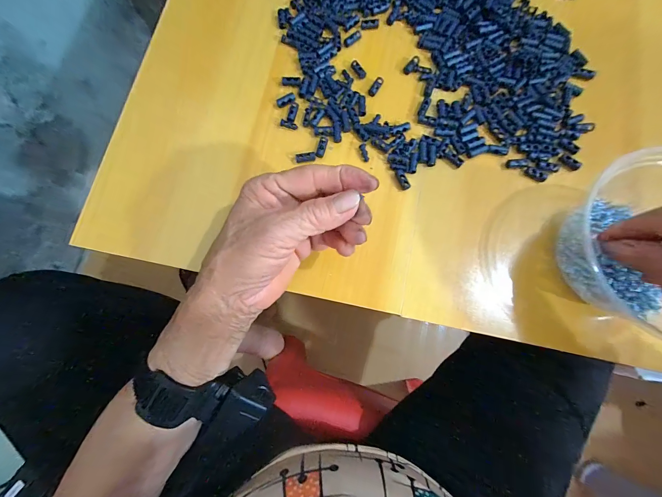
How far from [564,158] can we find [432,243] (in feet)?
0.488

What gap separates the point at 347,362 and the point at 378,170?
1.806ft

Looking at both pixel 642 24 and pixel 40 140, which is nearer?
pixel 642 24

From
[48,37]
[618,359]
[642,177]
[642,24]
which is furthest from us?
[48,37]

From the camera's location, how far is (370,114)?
0.272 meters

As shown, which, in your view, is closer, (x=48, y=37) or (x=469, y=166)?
(x=469, y=166)

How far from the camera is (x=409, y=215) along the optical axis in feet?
0.838

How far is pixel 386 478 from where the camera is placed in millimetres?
253

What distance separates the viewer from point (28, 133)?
58.1 cm

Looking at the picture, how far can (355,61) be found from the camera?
28.2 cm

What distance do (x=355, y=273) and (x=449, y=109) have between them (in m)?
0.182

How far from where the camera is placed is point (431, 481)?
272mm

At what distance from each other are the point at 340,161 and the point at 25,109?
70.7 cm

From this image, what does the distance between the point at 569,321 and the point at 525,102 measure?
0.204m

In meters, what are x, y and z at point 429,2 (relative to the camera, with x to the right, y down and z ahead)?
(0.102, -0.255, 0.295)

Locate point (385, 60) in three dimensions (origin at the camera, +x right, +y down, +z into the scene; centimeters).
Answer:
(5.5, -18.9, 28.5)

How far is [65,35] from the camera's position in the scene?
1.937 ft

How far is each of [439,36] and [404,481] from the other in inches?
16.81

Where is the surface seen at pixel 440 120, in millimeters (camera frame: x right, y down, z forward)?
(104, -121, 269)

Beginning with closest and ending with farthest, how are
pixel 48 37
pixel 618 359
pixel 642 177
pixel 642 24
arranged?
pixel 618 359, pixel 642 177, pixel 642 24, pixel 48 37

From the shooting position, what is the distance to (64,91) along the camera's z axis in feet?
2.025

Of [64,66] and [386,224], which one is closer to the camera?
[386,224]

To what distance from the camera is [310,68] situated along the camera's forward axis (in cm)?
27.9
